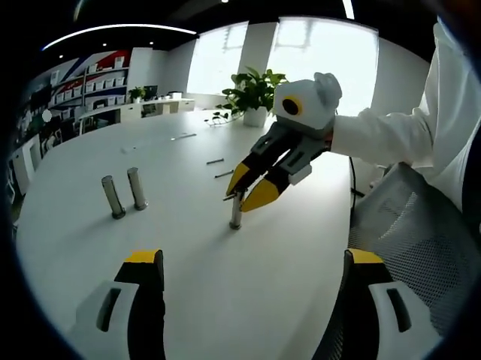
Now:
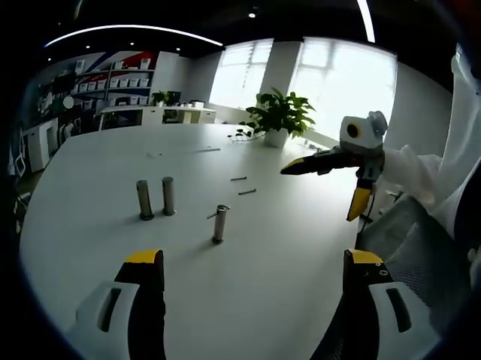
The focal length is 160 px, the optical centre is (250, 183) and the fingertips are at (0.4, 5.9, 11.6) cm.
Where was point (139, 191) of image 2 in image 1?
[105, 188]
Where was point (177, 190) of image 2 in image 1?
[145, 181]
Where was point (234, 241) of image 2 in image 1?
[212, 230]
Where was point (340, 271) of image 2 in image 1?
[338, 259]
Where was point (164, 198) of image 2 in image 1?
[133, 191]
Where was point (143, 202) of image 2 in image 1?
[111, 199]
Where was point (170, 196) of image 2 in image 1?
[139, 188]
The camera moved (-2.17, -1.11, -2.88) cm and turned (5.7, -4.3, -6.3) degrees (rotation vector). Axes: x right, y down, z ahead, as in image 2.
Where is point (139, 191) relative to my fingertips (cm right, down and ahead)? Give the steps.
Same point in image 1: (105, 188)
Lens distortion: too large to triangulate
Estimated depth ≈ 19.7 cm
Right of the camera ≈ -16.7 cm
Down from the camera ≈ 1.2 cm
Offset = (right, down, depth) − fingertips = (-16.7, 1.2, 19.7) − (0.4, 5.9, 11.6) = (-17.1, -4.7, 8.1) cm
Between the fingers? no
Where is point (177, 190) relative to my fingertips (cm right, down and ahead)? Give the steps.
Same point in image 1: (145, 181)
Lens distortion: too large to triangulate
Estimated depth ≈ 31.8 cm
Right of the camera ≈ -15.7 cm
Down from the camera ≈ 1.6 cm
Offset = (right, down, depth) − fingertips = (-15.7, 1.6, 31.8) − (0.4, 5.9, 11.6) = (-16.1, -4.3, 20.2) cm
Between the fingers? no
